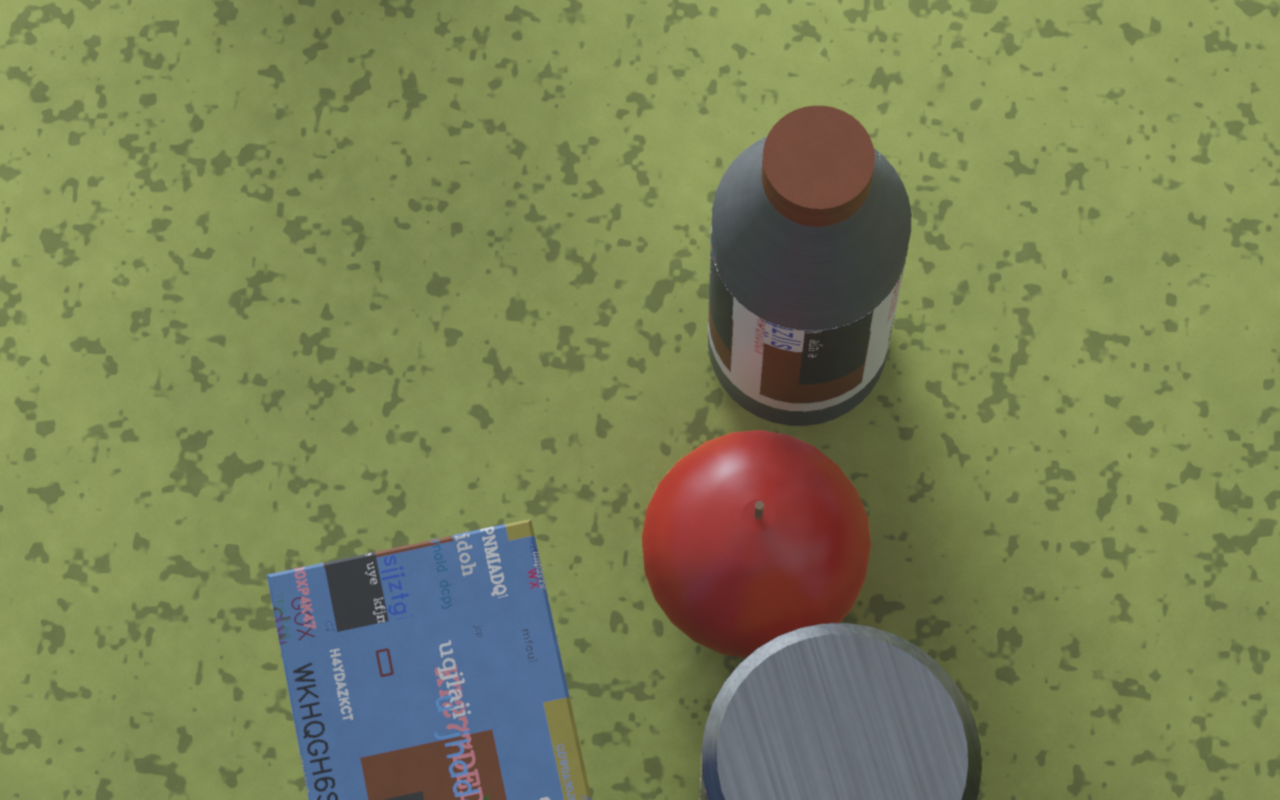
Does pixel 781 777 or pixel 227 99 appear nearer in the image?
pixel 781 777

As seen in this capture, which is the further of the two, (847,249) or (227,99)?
(227,99)

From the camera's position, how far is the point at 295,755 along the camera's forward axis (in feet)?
3.027

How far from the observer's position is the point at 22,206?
38.56 inches

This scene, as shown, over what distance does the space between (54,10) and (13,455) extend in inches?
5.96

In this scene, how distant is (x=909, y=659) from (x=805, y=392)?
0.129 meters

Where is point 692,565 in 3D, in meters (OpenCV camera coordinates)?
(0.015, 0.047, 0.883)

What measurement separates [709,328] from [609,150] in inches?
3.11

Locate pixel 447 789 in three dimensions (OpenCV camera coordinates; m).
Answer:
(-0.039, 0.079, 0.624)

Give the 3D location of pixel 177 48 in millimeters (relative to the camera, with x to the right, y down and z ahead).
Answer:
(-150, -114, 996)

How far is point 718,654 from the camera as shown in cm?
93.1

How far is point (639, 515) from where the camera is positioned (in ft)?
3.101

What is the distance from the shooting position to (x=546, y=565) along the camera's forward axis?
94.0cm

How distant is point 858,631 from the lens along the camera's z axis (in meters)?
0.821

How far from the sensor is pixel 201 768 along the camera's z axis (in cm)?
92.2

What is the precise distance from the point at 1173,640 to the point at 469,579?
35.5 centimetres

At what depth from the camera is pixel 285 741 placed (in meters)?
0.924

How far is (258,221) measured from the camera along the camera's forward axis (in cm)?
97.7

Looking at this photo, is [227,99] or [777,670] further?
[227,99]

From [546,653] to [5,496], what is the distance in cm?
36.3

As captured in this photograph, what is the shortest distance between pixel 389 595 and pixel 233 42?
0.401 meters
